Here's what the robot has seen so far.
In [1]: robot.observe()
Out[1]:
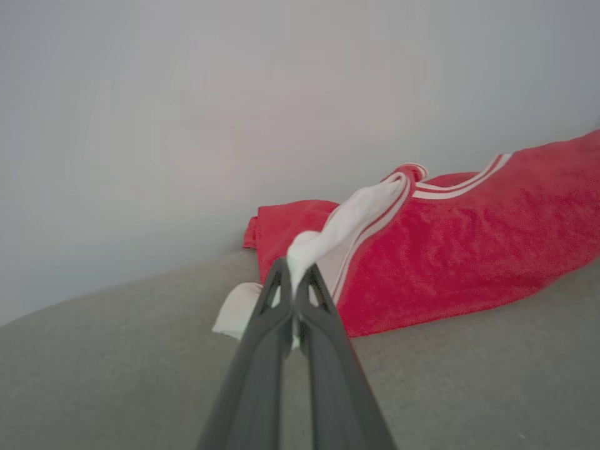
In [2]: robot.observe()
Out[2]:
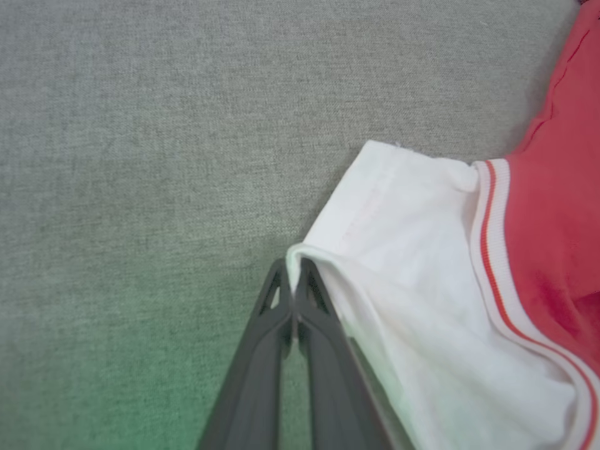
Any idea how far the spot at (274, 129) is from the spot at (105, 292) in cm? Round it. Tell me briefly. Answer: 8 cm or so.
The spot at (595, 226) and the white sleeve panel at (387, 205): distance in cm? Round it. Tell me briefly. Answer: 10 cm or so.
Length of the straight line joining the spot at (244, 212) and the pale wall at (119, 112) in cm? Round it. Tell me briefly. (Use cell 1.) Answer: Straight line: 19 cm.
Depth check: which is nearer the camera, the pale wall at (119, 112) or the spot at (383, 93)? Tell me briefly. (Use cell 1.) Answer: The pale wall at (119, 112) is nearer.
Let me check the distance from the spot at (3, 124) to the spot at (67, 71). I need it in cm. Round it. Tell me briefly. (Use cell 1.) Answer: approx 8 cm
